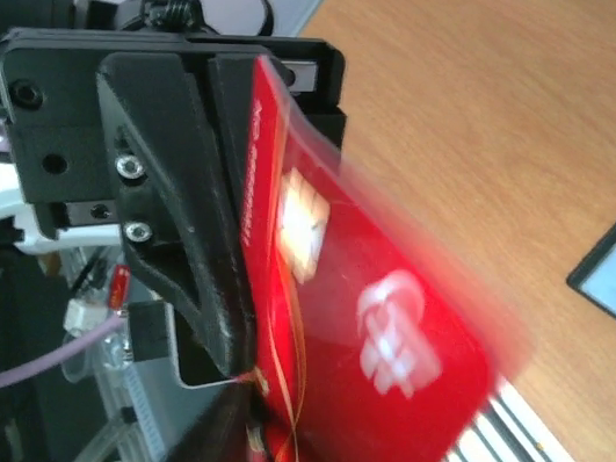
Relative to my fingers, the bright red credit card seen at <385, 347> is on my right.
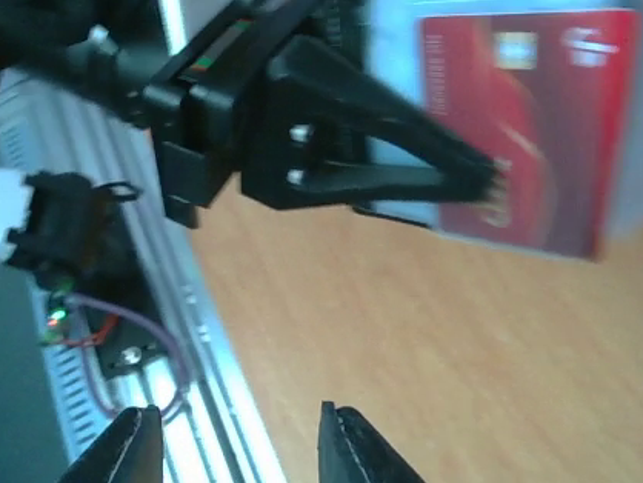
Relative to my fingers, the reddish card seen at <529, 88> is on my right.
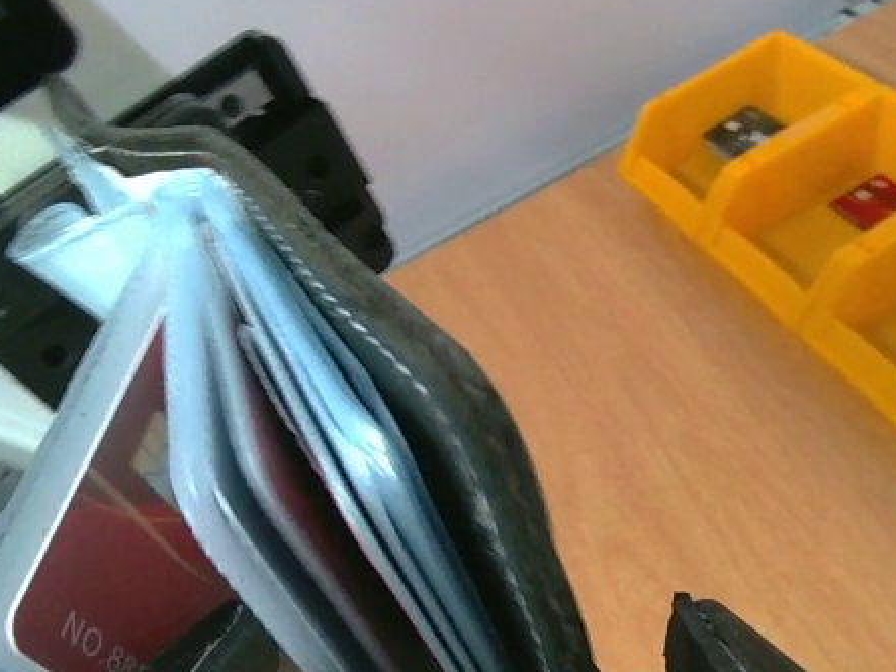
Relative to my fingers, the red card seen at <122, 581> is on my left.
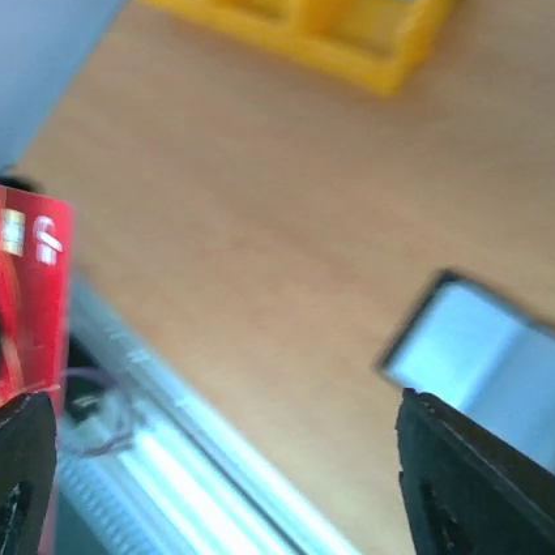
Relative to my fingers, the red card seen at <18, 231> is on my left.
